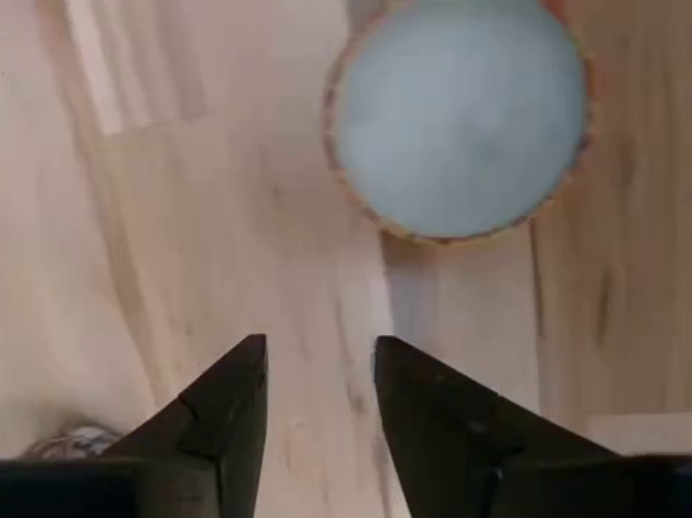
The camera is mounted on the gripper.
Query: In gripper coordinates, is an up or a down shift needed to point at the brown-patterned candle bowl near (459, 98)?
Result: up
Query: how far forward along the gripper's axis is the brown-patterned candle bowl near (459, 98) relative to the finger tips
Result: 2.0 cm
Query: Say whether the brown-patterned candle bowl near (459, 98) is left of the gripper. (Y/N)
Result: N
